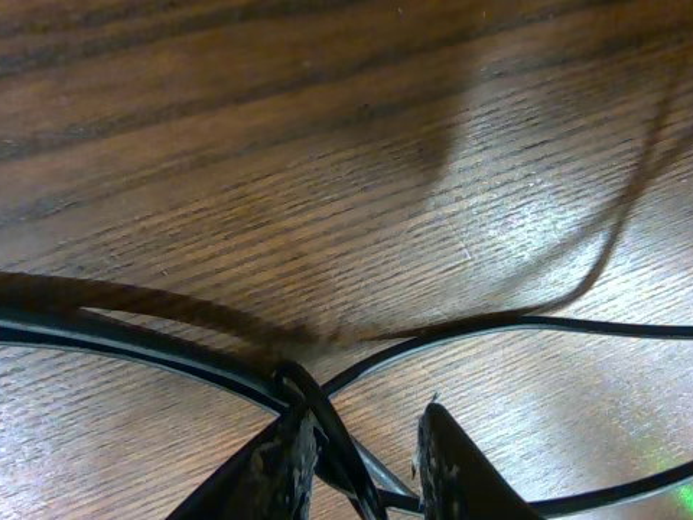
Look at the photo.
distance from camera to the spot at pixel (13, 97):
7 cm
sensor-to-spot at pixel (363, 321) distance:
11 cm
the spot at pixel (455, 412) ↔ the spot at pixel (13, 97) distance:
12 cm
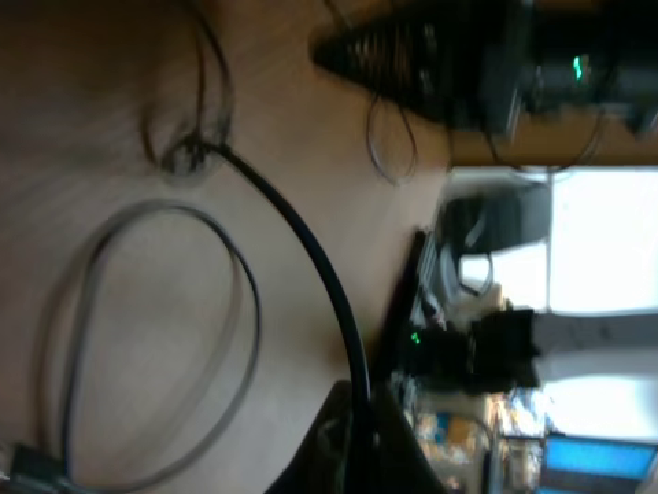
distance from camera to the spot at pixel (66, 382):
18 cm
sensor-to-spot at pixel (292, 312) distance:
32 cm
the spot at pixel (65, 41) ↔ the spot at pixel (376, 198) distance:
34 cm
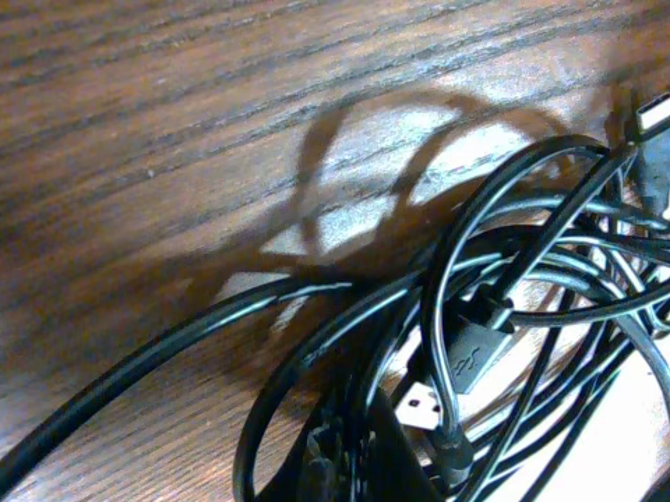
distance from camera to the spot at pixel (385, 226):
8 cm
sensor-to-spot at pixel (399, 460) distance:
6 cm
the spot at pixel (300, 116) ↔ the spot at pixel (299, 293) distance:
3 cm
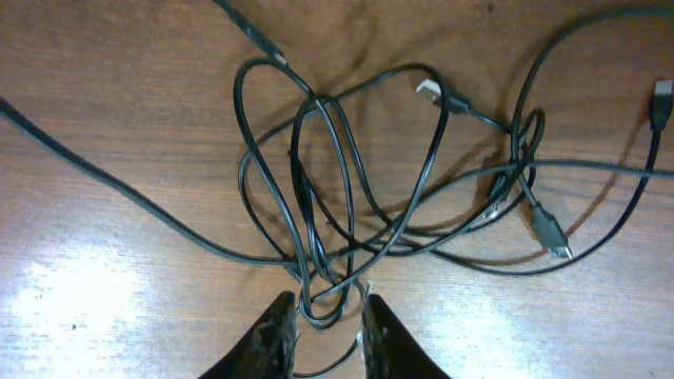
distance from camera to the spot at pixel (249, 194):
21 cm
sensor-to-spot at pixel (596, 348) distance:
26 cm
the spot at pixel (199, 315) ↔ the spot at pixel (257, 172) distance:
11 cm
